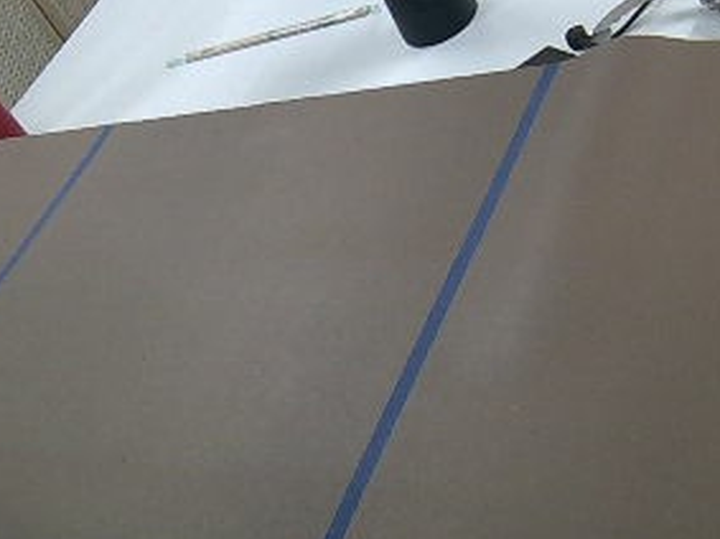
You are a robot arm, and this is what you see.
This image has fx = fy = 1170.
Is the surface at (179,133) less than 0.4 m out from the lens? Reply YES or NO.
NO
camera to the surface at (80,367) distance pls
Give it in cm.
75 cm
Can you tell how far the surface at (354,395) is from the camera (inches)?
24 in
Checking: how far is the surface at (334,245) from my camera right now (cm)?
72 cm
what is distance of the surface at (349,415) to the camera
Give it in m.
0.61 m
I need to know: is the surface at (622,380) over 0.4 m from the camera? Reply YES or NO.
YES
